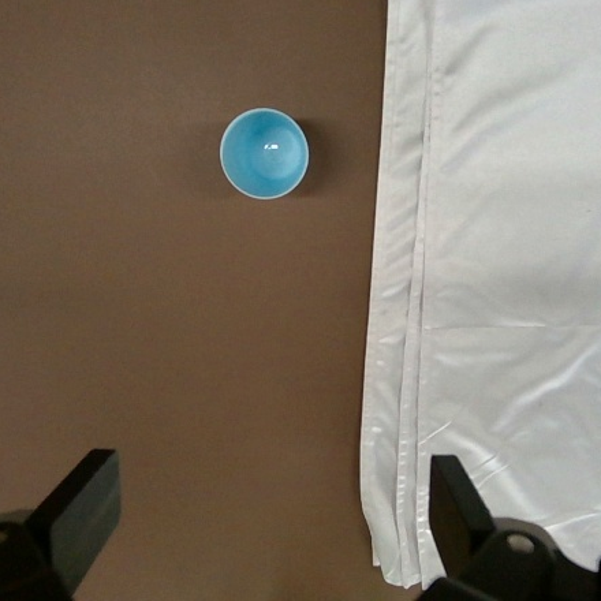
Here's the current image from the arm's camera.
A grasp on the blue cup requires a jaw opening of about 8.3 centimetres.
